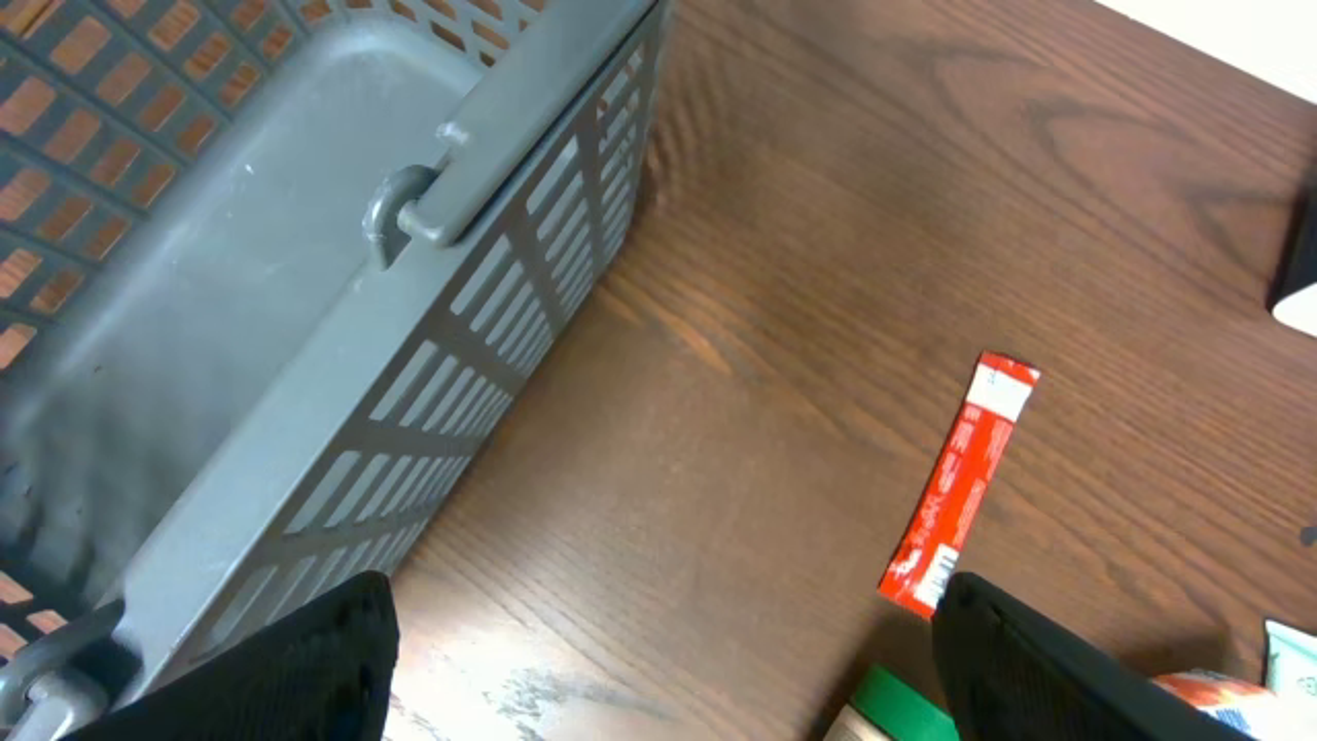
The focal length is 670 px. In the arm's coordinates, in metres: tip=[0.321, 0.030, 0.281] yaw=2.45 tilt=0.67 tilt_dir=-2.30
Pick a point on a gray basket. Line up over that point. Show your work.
Gray basket: at (303, 462)
Going straight down, the gripper lands at: (644, 536)
Offset right in the picture ≈ -0.069 m
Offset up in the picture ≈ 0.022 m
Picture right, in the arm's axes = (cos(yaw), sin(yaw)) = (cos(2.45), sin(2.45)) = (-0.770, 0.638)
Picture up, in the arm's axes = (-sin(yaw), cos(yaw)) = (-0.638, -0.770)
Move = offset right · picture right + offset up · picture up = -0.069 · (-0.770, 0.638) + 0.022 · (-0.638, -0.770) = (0.039, -0.061) m
Goal = tip + move = (0.321, 0.030) + (0.039, -0.061) = (0.360, -0.031) m
Distance to move = √(0.039² + (-0.061)²) = 0.072 m
Lined up before moving (within 0.02 m)? 0.072 ≥ 0.02, so no
